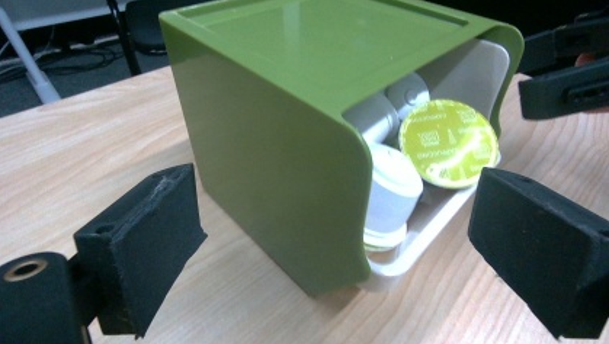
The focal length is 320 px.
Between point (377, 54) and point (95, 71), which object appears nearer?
point (377, 54)

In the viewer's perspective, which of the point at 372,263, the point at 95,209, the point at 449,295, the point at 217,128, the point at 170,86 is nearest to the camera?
the point at 372,263

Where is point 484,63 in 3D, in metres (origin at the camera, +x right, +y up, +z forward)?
(0.103, 0.062, 0.179)

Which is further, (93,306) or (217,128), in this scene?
(217,128)

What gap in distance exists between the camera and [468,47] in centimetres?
18.0

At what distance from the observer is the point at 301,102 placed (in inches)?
4.18

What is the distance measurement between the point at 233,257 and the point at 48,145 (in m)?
0.20

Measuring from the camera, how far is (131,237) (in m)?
0.06

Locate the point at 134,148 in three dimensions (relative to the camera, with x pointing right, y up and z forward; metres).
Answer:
(-0.149, 0.020, 0.275)

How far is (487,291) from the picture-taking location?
19.7 cm

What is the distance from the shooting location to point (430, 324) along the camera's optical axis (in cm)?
18.0

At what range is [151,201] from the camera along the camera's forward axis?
0.07m

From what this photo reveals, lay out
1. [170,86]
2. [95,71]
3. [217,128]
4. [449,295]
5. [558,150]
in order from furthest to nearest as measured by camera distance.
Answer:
[95,71], [170,86], [558,150], [449,295], [217,128]

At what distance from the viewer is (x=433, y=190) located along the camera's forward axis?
17.7 cm

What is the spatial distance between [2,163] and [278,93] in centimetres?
27.6

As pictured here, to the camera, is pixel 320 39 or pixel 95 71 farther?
pixel 95 71

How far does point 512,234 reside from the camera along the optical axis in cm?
7.6

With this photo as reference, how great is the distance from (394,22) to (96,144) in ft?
0.86

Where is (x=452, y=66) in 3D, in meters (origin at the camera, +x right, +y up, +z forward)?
(0.091, 0.065, 0.192)

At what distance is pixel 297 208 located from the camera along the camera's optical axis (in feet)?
0.47

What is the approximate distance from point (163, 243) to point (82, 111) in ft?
1.02

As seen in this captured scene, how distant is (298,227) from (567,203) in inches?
4.15

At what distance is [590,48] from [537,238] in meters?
0.21
